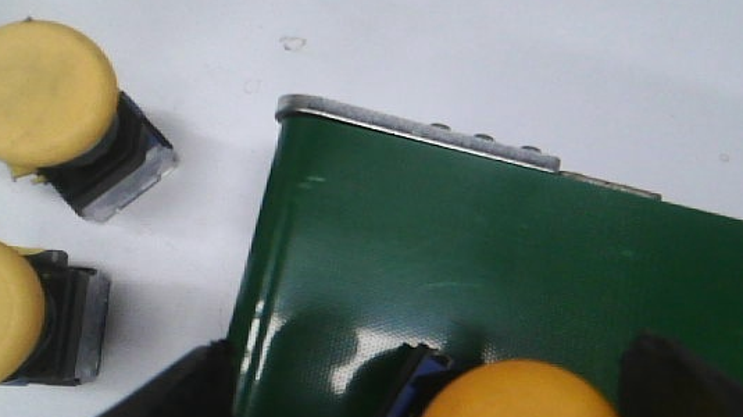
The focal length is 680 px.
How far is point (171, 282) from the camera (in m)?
0.24
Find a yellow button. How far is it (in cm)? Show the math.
Location: (50, 82)
Edges: (52, 22), (52, 164)
Apparent size = 164 − 22 = 142 px
Real size ≈ 3.6 cm
Depth = focal length × real size ÷ apparent size = 680 × 3.6 ÷ 142 = 17.2 cm
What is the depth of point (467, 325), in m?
0.18
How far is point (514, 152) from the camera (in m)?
0.19
